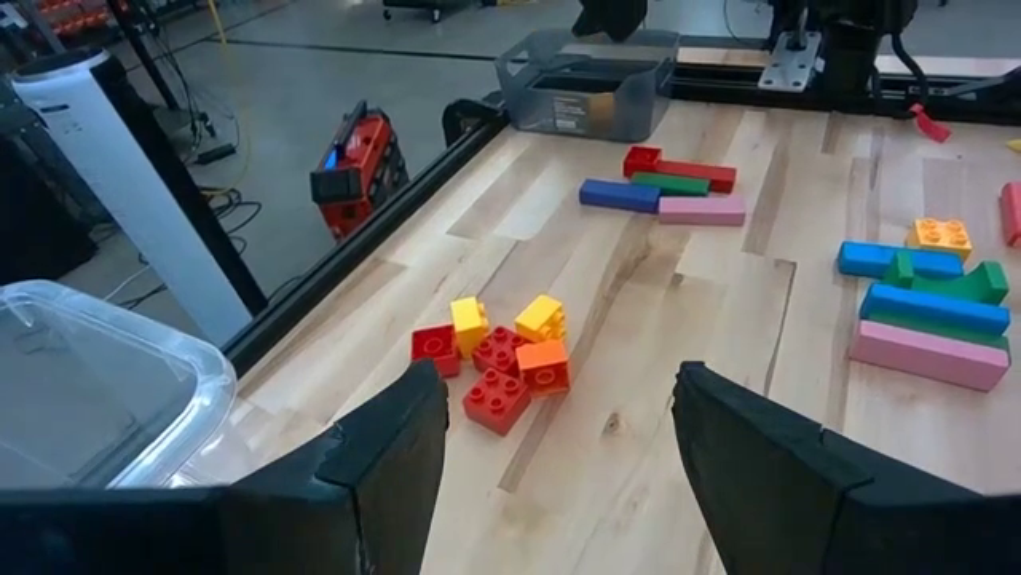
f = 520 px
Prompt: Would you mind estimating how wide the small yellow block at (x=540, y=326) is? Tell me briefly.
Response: Somewhere near 3.4cm.

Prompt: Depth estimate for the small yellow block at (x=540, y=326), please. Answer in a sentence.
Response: I'd say 35.8cm.

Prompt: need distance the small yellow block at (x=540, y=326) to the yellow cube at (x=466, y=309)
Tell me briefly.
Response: Approximately 5.9cm.

